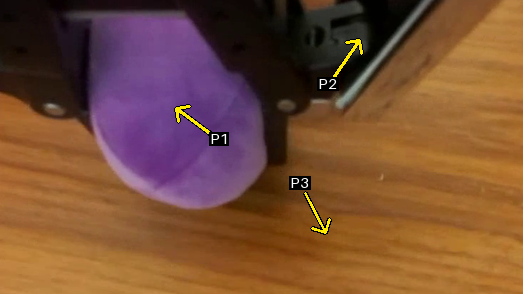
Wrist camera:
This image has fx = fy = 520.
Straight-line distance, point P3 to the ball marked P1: 7.2 cm.
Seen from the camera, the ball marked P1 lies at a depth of 12.8 cm.
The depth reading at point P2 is 11.1 cm.
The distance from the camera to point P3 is 17.3 cm.
